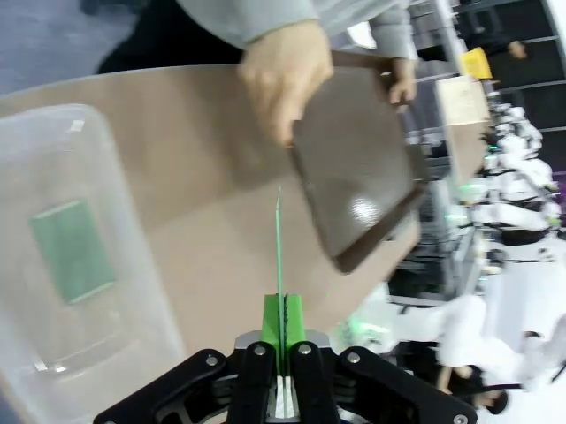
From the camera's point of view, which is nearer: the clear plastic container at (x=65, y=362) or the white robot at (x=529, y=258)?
the clear plastic container
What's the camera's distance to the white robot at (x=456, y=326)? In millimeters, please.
801 millimetres
